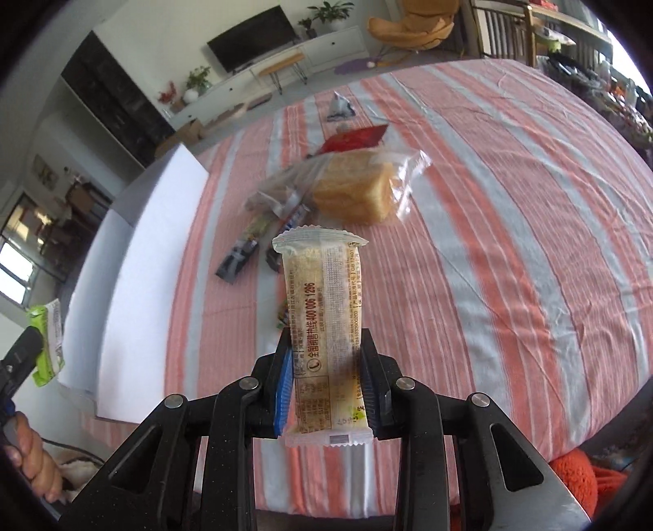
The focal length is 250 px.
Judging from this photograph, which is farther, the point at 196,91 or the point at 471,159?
the point at 196,91

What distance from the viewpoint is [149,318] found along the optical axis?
27.4 centimetres

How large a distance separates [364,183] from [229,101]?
114.05 inches

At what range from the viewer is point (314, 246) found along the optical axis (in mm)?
104

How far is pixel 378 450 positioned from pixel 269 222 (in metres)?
0.269

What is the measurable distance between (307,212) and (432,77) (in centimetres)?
44.0

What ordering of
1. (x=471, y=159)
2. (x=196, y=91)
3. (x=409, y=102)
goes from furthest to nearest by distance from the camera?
(x=196, y=91) → (x=409, y=102) → (x=471, y=159)

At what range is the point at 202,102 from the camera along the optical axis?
7.074ft

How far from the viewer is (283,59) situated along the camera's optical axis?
6.161ft

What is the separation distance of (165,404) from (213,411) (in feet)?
0.058

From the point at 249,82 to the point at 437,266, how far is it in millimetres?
2866

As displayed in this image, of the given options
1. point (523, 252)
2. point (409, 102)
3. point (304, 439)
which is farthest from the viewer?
point (409, 102)

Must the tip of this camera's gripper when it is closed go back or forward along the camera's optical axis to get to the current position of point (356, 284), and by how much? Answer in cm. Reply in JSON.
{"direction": "back", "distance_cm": 2.7}

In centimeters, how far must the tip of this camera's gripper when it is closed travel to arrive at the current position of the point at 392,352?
8.7

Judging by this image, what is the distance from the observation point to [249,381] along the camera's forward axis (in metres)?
0.077

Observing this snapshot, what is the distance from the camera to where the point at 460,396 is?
0.500 feet

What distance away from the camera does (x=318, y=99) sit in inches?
18.69

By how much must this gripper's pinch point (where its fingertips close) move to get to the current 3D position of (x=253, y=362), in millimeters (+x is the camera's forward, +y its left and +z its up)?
(103, 70, -55)

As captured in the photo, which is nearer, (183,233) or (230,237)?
(230,237)

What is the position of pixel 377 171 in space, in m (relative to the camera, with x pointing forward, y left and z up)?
(0.222, -0.052, 0.094)

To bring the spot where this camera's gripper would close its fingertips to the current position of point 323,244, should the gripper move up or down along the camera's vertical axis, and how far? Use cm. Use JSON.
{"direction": "up", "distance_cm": 4.7}

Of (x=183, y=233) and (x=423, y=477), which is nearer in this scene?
(x=423, y=477)

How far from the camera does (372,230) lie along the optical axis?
0.255 metres

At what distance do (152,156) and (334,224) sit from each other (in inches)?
142.33

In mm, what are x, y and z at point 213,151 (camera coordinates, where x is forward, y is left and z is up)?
(550, 281, 305)

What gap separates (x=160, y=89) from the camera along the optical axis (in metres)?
1.926

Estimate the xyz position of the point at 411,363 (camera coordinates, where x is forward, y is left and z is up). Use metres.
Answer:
(0.180, -0.069, -0.072)
